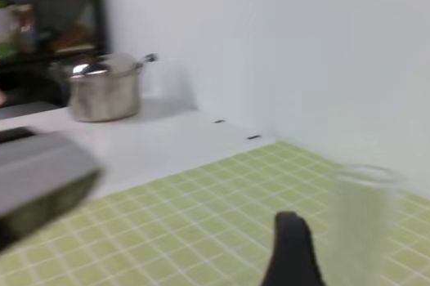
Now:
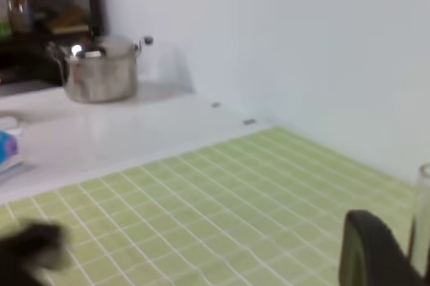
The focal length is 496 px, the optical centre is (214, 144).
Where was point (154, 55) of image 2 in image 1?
[158, 73]
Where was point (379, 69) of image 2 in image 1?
[385, 81]
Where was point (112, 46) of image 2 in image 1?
[115, 65]
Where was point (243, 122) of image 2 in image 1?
[247, 138]
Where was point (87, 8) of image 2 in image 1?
[92, 27]
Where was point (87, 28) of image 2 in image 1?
[91, 46]
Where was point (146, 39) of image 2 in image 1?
[150, 57]
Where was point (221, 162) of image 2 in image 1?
[227, 178]
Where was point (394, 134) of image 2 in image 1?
[402, 146]
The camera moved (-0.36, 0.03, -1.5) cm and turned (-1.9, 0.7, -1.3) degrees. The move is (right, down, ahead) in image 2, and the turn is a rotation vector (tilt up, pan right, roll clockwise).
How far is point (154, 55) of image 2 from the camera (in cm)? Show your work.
Match in image 1: (158, 73)
Lens distortion: small
Without the rotation = (158, 73) rotated by (1.9, -0.7, 1.3) degrees = (153, 55)
Parallax in x = 153 − 154 = -1 px, too small to triangulate
Depth by eye ≈ 153.2 cm
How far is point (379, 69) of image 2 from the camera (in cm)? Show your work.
Match in image 1: (385, 81)
Lens distortion: small
Without the rotation = (385, 81) rotated by (1.9, -0.7, 1.3) degrees = (381, 68)
Parallax in x = 381 − 379 = 2 px, too small to triangulate
Depth by eye ≈ 84.6 cm
